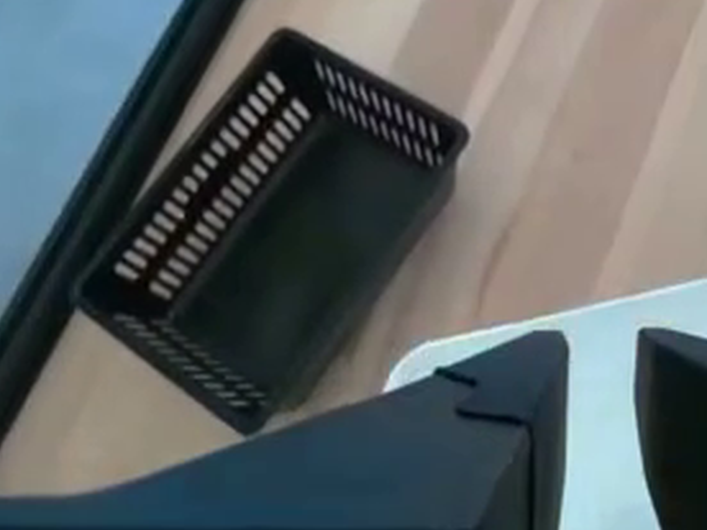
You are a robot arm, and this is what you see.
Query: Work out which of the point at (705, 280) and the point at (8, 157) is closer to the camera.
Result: The point at (705, 280).
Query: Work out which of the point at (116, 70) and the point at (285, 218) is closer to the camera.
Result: The point at (285, 218).
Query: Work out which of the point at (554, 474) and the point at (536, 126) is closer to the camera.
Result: The point at (554, 474).
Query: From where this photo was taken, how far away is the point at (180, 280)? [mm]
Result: 416 mm.
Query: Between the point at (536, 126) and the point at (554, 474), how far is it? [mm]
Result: 336 mm.
